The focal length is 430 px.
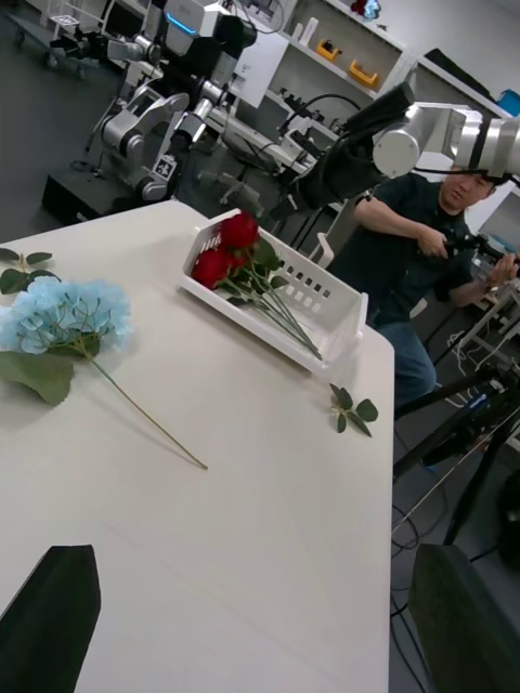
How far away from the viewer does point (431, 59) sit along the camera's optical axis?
4.72m

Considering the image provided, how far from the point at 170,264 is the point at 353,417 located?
0.47 m

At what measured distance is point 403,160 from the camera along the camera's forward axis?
0.60 meters

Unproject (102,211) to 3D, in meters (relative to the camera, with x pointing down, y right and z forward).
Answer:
(-0.694, -0.795, 2.167)

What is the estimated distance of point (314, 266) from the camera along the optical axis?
973 millimetres

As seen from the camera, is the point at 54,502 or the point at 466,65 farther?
the point at 466,65

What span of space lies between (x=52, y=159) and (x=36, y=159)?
0.442 ft

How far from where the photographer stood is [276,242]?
971 millimetres

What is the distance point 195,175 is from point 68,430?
402.9 centimetres

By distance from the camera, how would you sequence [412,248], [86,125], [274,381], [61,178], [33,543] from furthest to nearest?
[86,125] > [61,178] > [412,248] > [274,381] > [33,543]

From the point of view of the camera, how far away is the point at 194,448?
544mm

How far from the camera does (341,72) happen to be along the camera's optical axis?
4.99 meters

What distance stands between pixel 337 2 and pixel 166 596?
6105 mm

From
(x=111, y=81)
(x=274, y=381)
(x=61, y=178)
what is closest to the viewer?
(x=274, y=381)

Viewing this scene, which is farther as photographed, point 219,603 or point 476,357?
point 476,357

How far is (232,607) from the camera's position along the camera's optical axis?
0.42m

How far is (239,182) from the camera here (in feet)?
13.06

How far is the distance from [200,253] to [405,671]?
1.53 m

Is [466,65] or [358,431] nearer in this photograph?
[358,431]

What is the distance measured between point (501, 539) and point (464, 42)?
16.736 ft

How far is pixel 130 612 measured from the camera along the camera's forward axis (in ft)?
1.21

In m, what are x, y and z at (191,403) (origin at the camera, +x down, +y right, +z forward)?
(0.080, -0.094, 0.604)

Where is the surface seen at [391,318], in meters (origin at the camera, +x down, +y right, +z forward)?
(-0.112, 0.536, 1.699)
